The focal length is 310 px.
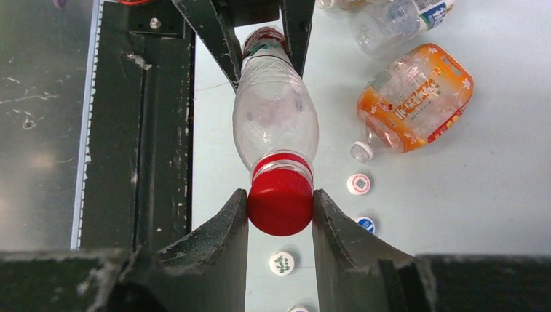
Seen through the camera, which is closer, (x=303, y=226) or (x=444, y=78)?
(x=303, y=226)

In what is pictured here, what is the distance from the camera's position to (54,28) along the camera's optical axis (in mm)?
411

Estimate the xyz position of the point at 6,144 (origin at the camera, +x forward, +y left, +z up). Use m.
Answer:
(0.375, 0.318, 0.014)

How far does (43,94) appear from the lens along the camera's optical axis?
1.286ft

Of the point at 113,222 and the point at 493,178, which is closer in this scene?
the point at 113,222

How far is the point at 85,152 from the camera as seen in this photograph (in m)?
0.386

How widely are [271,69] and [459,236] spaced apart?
1.306 feet

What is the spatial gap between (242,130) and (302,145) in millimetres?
36

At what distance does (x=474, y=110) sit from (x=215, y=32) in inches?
17.91

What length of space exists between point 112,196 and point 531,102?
652 mm

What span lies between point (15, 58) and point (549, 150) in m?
0.787

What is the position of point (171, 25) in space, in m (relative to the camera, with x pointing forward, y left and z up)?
(0.431, 0.143, 0.179)

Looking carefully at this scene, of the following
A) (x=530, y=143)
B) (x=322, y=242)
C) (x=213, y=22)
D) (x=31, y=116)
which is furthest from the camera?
(x=530, y=143)

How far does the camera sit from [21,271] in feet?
0.114

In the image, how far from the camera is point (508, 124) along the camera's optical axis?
0.492 metres

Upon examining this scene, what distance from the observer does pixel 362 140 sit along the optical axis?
17.60 inches

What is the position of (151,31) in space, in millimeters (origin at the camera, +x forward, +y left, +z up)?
(427, 167, 169)

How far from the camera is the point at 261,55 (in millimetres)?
214

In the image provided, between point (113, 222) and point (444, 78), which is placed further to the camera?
point (444, 78)

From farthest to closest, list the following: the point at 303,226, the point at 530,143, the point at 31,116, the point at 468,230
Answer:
the point at 530,143 → the point at 468,230 → the point at 31,116 → the point at 303,226

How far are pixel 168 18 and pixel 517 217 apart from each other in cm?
58.6

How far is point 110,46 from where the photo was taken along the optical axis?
1.364ft

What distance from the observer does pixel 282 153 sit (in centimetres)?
15.8
